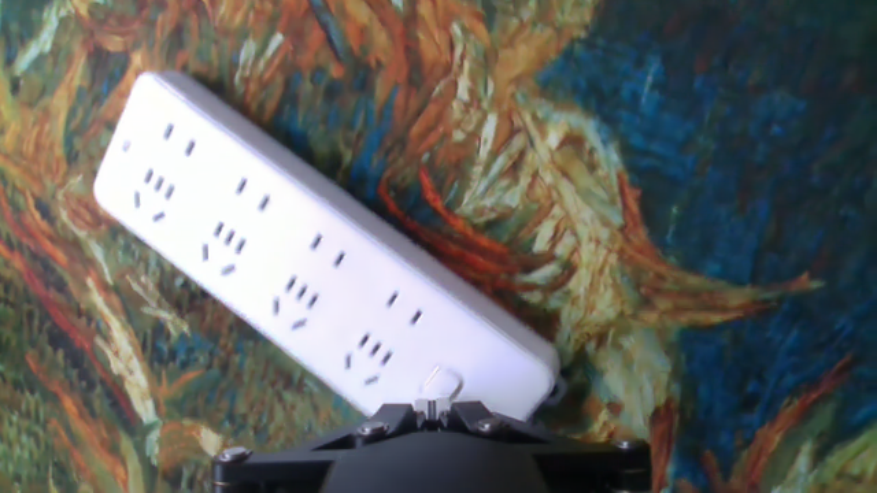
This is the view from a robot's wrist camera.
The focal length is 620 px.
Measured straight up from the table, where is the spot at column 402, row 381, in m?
approx. 0.028 m
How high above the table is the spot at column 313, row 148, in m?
approx. 0.000 m
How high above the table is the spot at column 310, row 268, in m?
approx. 0.028 m
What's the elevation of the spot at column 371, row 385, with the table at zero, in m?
approx. 0.028 m
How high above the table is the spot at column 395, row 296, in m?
approx. 0.027 m
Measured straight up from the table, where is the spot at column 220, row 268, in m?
approx. 0.029 m
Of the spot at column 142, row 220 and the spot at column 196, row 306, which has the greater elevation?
the spot at column 142, row 220
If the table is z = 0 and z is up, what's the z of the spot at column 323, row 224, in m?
approx. 0.028 m
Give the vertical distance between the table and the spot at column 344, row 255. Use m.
approx. 0.028 m
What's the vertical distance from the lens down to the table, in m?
approx. 0.260 m
